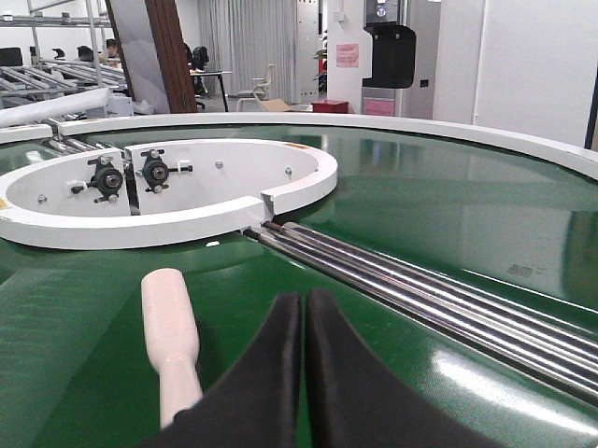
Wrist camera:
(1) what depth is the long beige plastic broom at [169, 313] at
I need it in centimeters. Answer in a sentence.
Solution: Measured from the camera, the long beige plastic broom at [169, 313] is 37.1 cm away.
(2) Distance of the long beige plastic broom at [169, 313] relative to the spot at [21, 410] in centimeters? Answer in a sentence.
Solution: The estimated distance from the long beige plastic broom at [169, 313] to the spot at [21, 410] is 12.8 cm.
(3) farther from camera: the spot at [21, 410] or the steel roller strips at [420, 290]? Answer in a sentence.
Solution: Given the spot at [21, 410] and the steel roller strips at [420, 290], the farther one from the lens is the steel roller strips at [420, 290].
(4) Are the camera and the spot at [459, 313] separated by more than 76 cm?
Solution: no
